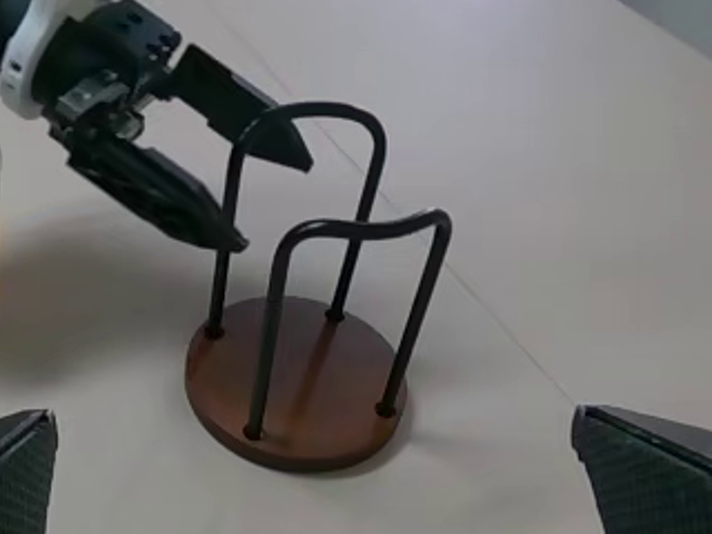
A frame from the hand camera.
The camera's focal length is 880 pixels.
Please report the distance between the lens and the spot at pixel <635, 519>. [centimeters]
Its depth is about 9 cm.

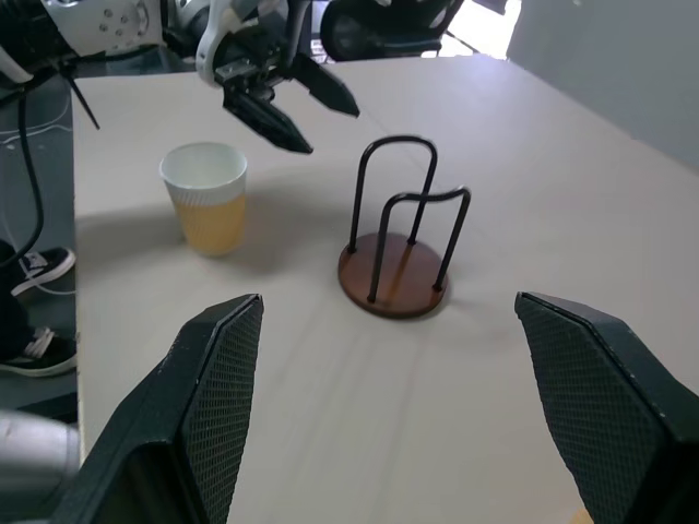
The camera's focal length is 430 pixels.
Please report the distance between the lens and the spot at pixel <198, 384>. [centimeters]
Its depth is about 7 cm.

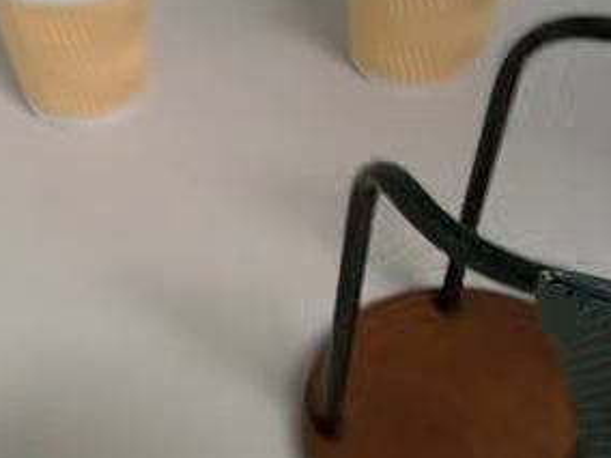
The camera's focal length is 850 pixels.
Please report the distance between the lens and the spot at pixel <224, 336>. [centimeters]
Its depth is about 29 cm.

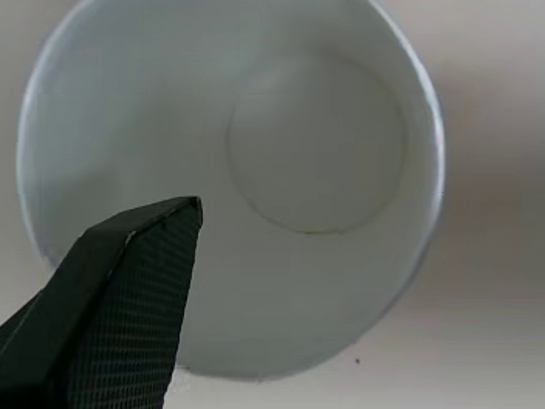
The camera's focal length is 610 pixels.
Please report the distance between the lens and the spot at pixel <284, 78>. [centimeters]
Its depth is about 17 cm.

